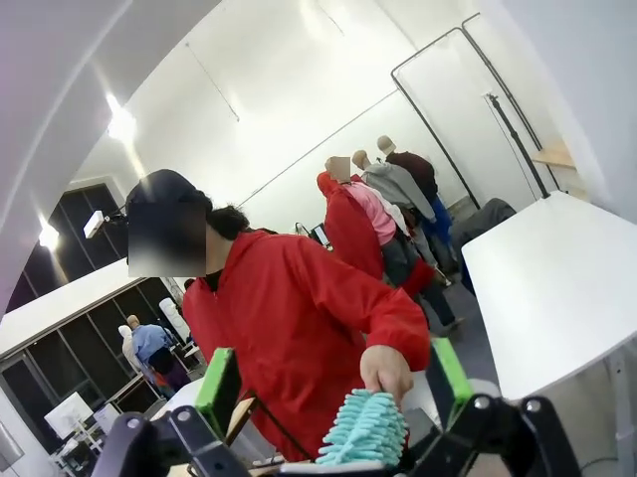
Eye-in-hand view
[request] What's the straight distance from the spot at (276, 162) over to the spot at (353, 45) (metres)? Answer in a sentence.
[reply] In the real scene, the spot at (276, 162) and the spot at (353, 45) are separated by 2.37m, point to point.
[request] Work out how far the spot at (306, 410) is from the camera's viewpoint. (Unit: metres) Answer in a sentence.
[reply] Along the camera's viewing axis, the spot at (306, 410) is 0.75m out.
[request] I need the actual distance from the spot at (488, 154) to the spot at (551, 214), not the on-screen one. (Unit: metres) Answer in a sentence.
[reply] A string stretched from the spot at (488, 154) to the spot at (551, 214) would measure 2.16m.
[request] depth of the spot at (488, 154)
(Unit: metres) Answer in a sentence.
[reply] The camera sees the spot at (488, 154) at a depth of 3.16m.
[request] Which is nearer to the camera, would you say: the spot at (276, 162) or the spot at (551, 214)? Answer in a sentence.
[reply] Weighing the spot at (276, 162) against the spot at (551, 214) for camera distance, the nearer is the spot at (551, 214).
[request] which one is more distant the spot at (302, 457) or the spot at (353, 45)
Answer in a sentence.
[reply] Ranking the spot at (302, 457) and the spot at (353, 45) by depth, the farther comes out as the spot at (353, 45).
